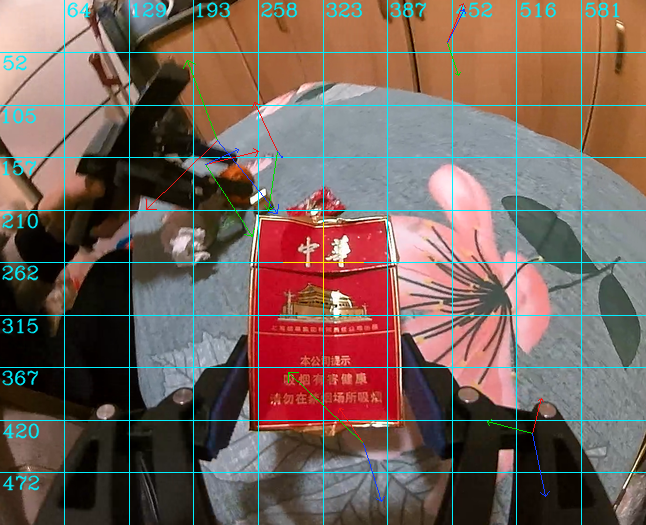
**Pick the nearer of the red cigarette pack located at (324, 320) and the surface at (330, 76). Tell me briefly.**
The red cigarette pack located at (324, 320).

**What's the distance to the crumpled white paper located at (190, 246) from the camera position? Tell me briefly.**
Close to 22.8 centimetres.

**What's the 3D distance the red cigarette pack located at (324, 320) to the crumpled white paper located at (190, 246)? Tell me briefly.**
17.0 centimetres

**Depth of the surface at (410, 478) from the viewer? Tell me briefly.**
Its depth is about 11.3 centimetres.

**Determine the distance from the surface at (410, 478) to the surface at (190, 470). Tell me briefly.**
It's about 12.2 centimetres.

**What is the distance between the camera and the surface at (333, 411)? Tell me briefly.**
9.7 centimetres, roughly.

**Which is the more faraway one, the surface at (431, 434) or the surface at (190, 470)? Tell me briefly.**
The farther one is the surface at (431, 434).

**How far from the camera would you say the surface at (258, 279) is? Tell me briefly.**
About 11.0 centimetres.

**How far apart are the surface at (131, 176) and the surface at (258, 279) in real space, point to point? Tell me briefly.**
16.5 centimetres or so.

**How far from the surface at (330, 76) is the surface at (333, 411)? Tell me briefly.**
Roughly 92.4 centimetres in a straight line.

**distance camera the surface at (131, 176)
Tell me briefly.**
Around 18.2 centimetres.

